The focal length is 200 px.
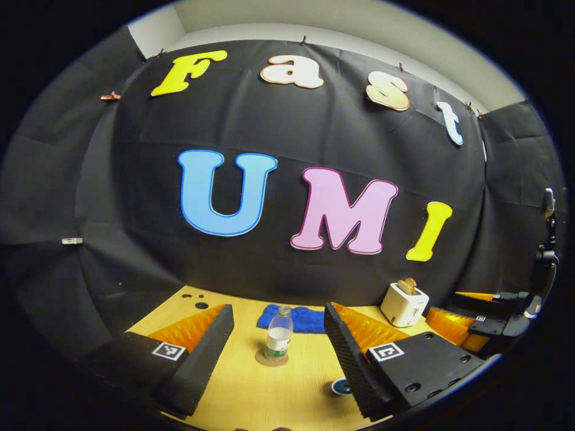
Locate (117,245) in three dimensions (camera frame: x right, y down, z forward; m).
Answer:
(-0.719, 0.140, 0.564)

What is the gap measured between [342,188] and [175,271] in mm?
775

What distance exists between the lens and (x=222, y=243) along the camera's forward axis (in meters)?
0.67

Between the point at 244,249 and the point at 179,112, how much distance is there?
675 millimetres

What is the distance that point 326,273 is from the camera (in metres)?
0.71

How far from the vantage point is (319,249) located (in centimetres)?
69.1

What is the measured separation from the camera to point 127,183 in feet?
1.95

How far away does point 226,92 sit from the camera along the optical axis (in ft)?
1.86

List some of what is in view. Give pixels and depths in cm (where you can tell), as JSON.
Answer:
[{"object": "green label", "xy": [276, 352], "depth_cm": 37.8}, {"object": "light wooden counter", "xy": [251, 395]}]

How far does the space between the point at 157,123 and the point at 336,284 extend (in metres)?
1.06

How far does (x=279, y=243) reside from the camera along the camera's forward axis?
2.232 feet

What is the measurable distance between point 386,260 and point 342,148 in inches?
21.36

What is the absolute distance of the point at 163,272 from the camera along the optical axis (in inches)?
26.32

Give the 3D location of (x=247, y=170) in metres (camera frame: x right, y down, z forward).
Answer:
(-0.139, -0.179, 0.638)

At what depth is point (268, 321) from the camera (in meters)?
0.59
